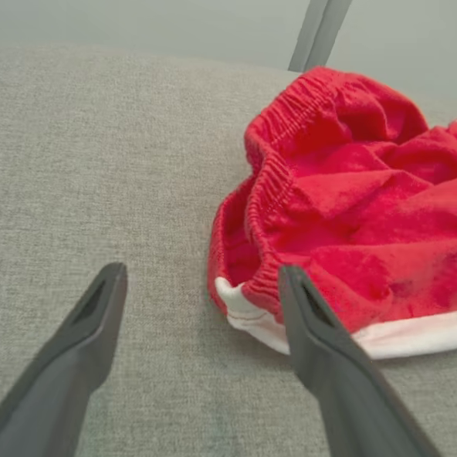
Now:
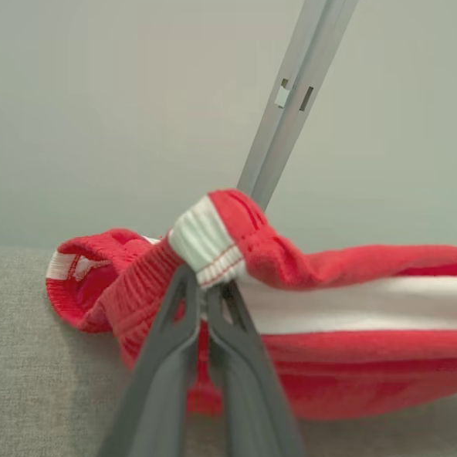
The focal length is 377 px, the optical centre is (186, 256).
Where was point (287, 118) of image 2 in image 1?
out of view
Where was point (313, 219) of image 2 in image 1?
[370, 59]
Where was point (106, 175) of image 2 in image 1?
[177, 17]
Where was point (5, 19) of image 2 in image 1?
out of view
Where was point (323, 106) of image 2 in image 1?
out of view
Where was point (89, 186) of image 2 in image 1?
[163, 28]
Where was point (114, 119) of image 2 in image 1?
out of view
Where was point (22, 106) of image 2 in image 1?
out of view
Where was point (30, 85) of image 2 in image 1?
out of view
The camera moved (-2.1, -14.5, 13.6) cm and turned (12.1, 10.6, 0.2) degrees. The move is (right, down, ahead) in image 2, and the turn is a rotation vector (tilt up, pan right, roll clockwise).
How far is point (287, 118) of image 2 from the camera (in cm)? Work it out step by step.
Match in image 1: out of view, so can't triangulate
Depth by eye ≈ 55.6 cm
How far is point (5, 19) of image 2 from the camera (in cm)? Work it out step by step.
Match in image 1: out of view, so can't triangulate
Depth by eye ≈ 41.0 cm
